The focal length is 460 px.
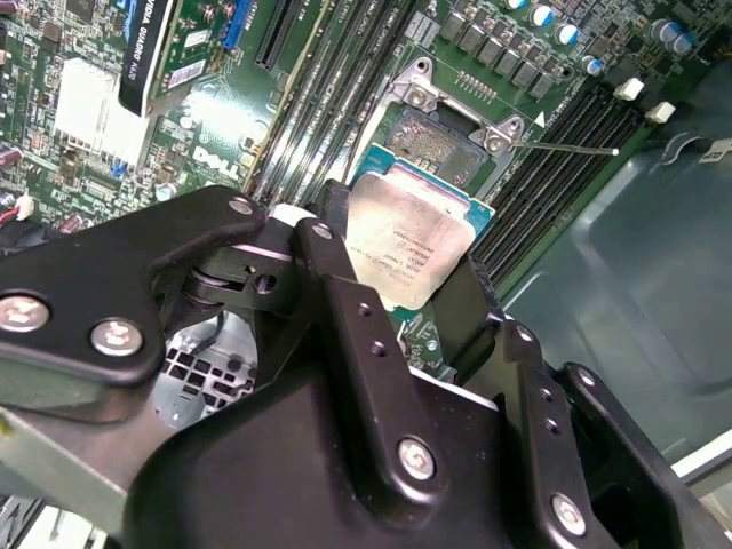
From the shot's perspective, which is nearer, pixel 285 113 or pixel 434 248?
pixel 434 248

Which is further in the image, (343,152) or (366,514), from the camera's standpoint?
(343,152)

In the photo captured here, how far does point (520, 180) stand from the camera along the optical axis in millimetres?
244

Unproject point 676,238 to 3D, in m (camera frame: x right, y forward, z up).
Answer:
(0.135, 0.193, 0.014)

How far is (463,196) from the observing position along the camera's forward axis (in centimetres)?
14.8

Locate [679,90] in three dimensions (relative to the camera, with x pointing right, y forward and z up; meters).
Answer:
(0.154, 0.219, 0.088)

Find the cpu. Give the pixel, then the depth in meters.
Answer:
[408,243], 0.150 meters

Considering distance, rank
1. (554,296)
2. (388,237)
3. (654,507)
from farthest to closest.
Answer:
1. (554,296)
2. (388,237)
3. (654,507)

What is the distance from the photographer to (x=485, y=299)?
0.137 metres

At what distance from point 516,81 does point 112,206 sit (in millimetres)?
235

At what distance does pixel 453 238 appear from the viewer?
5.87 inches

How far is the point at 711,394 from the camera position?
0.147 metres

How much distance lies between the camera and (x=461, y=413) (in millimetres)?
90

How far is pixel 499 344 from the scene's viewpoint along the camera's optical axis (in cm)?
12.1

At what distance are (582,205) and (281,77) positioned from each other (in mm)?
176

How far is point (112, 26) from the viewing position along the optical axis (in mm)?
215

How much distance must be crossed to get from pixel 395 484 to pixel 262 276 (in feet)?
0.209

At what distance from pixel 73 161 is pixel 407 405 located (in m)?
0.262
